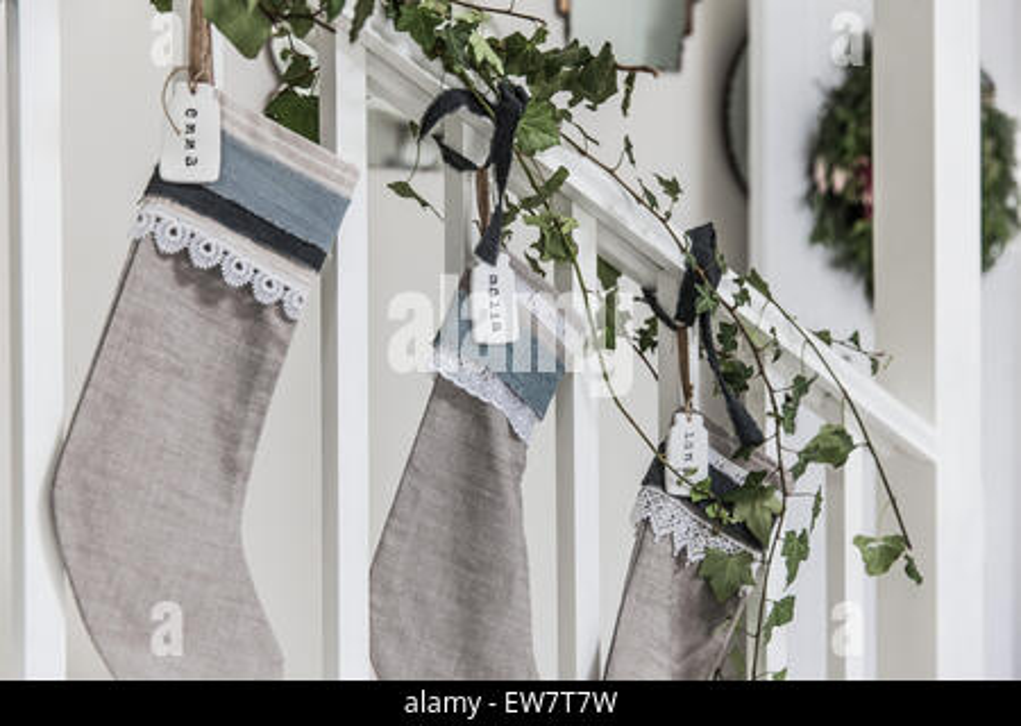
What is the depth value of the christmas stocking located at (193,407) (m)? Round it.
Estimated at 1.4 metres.
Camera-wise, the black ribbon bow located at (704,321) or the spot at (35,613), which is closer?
The spot at (35,613) is closest.
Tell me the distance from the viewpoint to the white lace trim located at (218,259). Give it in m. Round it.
Maybe 1.4 metres.
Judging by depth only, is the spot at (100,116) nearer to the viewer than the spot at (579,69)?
No
